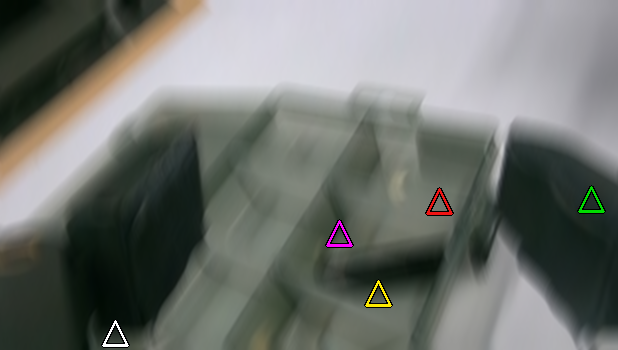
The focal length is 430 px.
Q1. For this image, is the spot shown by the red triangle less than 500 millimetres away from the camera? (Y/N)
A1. Y

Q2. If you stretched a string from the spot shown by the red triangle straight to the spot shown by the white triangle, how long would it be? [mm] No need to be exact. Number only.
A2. 183

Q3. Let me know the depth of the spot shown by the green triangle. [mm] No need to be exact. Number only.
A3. 71

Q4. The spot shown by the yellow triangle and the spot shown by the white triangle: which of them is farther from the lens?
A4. spot shown by the yellow triangle

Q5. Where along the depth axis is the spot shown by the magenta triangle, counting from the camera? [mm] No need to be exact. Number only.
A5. 226

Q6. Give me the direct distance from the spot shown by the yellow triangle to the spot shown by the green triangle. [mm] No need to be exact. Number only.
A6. 141

